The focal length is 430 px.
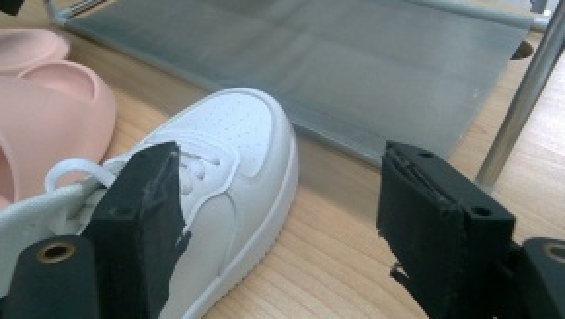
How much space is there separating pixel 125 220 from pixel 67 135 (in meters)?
0.24

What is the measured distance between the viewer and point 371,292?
242 millimetres

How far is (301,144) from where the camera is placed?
0.33 metres

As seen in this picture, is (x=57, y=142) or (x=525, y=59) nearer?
(x=57, y=142)

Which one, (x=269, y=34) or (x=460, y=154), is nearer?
(x=460, y=154)

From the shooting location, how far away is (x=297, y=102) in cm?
35.8

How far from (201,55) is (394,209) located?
353mm

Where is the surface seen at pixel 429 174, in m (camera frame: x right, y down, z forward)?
(0.029, 0.003, 0.088)

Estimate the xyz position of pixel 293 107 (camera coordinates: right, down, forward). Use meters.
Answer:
(0.008, -0.043, 0.352)

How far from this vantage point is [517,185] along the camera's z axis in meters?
0.30

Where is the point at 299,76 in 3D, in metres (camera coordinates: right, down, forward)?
(0.014, -0.075, 0.383)

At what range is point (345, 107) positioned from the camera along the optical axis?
352mm

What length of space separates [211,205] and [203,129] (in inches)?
2.45

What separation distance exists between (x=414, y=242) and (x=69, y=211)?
0.15m

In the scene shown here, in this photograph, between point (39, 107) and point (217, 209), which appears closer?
point (217, 209)

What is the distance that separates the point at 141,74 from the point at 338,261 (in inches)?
10.28

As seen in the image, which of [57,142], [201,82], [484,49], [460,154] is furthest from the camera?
[484,49]

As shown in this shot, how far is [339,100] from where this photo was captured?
1.181 ft

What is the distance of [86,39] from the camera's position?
0.45m

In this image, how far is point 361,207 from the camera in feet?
0.93

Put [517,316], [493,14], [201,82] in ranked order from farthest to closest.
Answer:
[493,14] > [201,82] > [517,316]

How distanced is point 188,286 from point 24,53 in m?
0.35

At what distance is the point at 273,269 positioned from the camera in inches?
9.89
